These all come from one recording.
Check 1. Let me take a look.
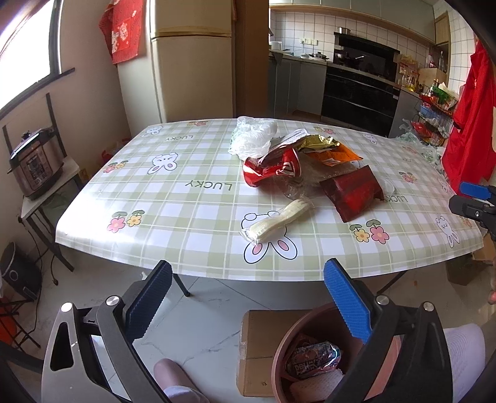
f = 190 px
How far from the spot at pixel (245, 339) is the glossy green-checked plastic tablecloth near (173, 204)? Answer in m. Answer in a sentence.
Taking depth into account, the glossy green-checked plastic tablecloth near (173, 204) and the spot at pixel (245, 339) are 0.435 metres apart.
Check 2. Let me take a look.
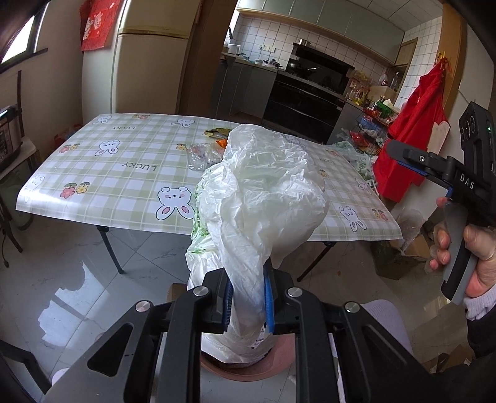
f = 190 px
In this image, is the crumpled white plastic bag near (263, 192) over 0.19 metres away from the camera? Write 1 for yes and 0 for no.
0
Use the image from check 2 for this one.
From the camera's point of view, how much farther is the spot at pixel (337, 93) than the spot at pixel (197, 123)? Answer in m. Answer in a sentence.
Relative to the spot at pixel (197, 123), the spot at pixel (337, 93) is further back by 1.129 metres.
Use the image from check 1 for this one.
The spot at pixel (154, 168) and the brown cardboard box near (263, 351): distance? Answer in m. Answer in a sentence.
Measured point to point, the spot at pixel (154, 168) and the brown cardboard box near (263, 351) are 0.572 metres apart.
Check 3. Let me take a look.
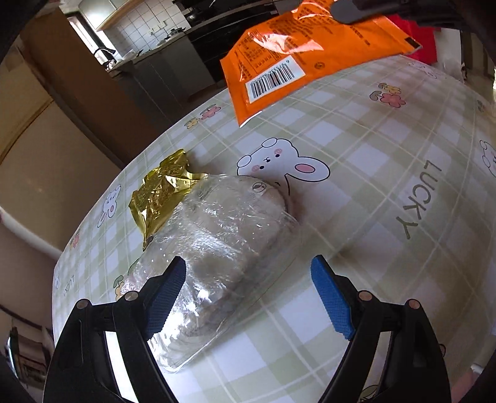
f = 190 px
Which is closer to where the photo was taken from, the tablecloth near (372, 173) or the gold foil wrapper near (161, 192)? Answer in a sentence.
Between the tablecloth near (372, 173) and the gold foil wrapper near (161, 192), the one more in the foreground is the tablecloth.
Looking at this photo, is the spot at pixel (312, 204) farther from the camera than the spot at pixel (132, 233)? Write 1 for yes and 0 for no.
0
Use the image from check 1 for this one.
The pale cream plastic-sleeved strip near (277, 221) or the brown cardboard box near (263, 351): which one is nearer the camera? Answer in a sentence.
Weighing the pale cream plastic-sleeved strip near (277, 221) against the brown cardboard box near (263, 351) for camera distance, the nearer is the pale cream plastic-sleeved strip.
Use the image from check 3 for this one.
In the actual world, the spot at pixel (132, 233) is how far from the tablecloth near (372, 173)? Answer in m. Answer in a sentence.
The tablecloth near (372, 173) lies at a distance from the spot at pixel (132, 233) of about 0.291 metres.
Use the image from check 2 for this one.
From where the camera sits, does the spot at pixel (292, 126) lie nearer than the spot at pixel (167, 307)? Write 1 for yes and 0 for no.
0
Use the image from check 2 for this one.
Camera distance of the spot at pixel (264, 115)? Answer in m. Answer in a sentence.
In camera coordinates, the spot at pixel (264, 115) has a depth of 2.294 metres.
